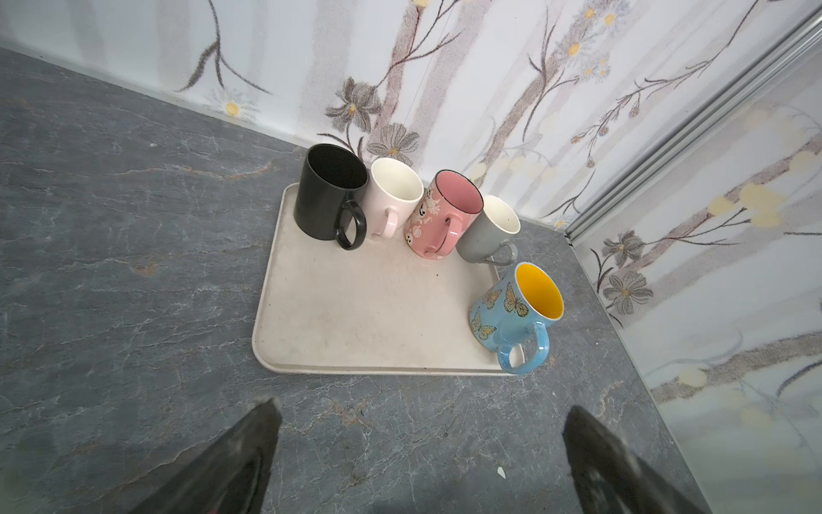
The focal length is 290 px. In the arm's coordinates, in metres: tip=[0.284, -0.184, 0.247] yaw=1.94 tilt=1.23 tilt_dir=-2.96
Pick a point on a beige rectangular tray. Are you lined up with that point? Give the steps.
Beige rectangular tray: at (355, 312)
Going straight down, the gripper lands at: (289, 485)
Offset right in the image ≈ 0.036 m
Offset up in the image ≈ 0.171 m
Image right, in the arm's axes = (cos(yaw), sin(yaw)) = (cos(1.94), sin(1.94)) = (-0.361, 0.933)
Image up, in the arm's axes = (-sin(yaw), cos(yaw)) = (-0.933, -0.361)
Move = offset right · image right + offset up · image up = 0.036 · (-0.361, 0.933) + 0.171 · (-0.933, -0.361) = (-0.173, -0.028) m
Goal = tip + move = (0.284, -0.184) + (-0.173, -0.028) = (0.111, -0.212) m
Length of the move = √((-0.173)² + (-0.028)²) = 0.175 m
Lined up (within 0.02 m)? 0.175 ≥ 0.02, so no
